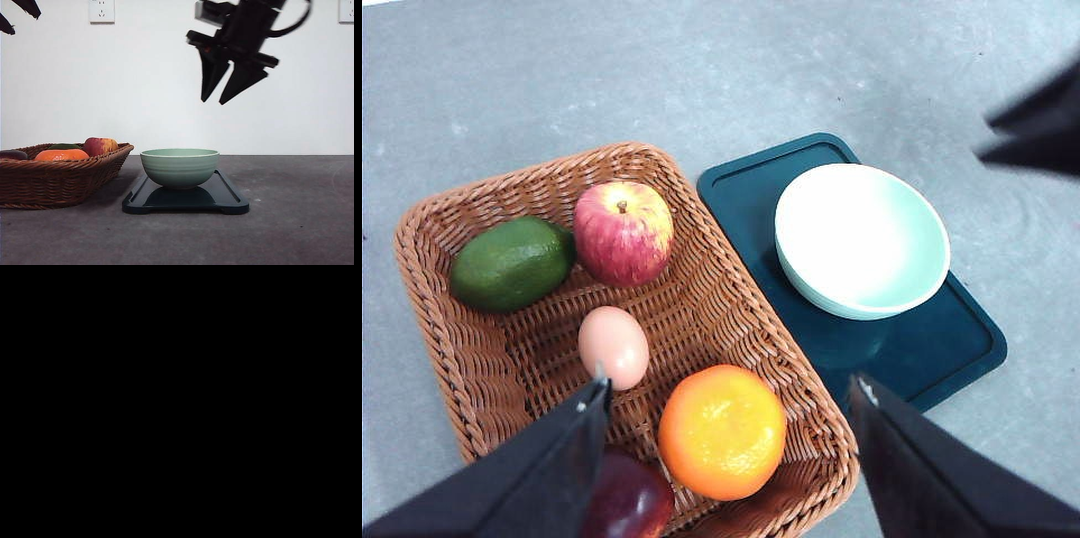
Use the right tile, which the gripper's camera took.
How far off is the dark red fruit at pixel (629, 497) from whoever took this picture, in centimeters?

around 26.8 centimeters

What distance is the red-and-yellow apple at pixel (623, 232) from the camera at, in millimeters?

around 339 millimeters

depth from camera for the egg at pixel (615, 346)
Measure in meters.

around 0.327 meters

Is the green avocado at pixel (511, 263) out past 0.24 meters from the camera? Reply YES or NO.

YES

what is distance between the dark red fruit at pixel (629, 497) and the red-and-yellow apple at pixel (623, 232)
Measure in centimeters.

around 16.2 centimeters

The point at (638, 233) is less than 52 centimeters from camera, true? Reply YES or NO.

YES

